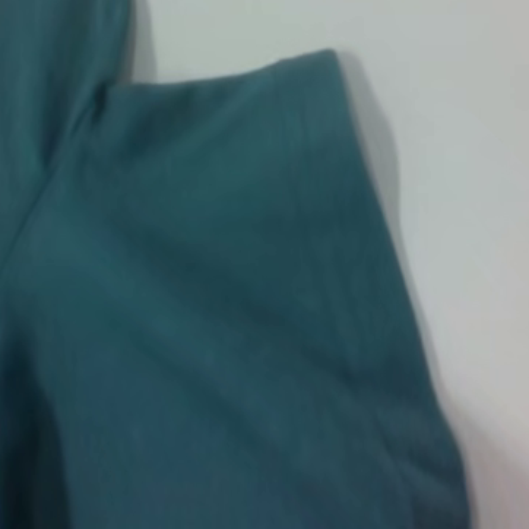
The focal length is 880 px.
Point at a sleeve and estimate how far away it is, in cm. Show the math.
Location: (203, 276)
Opposite edges: (38, 377), (401, 276)
Apparent size = sqrt((401 - 38)**2 + (377 - 276)**2) = 377 px
True size ~ 10.6 cm
Distance = focal length * true size / apparent size = 880 * 10.6 / 377 = 24.7 cm
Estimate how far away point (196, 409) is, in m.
0.23
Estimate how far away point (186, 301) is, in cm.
25.1
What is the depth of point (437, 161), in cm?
24.6
